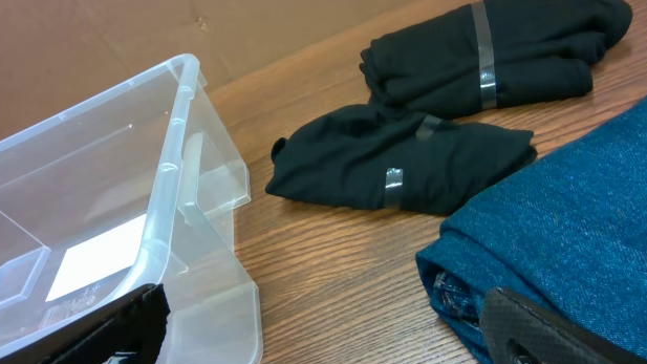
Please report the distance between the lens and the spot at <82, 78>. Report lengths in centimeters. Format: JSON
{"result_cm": 56.7}

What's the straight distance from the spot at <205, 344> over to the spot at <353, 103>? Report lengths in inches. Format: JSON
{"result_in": 12.4}

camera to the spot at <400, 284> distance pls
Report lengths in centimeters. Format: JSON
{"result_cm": 24.6}

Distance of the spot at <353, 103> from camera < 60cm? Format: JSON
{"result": true}

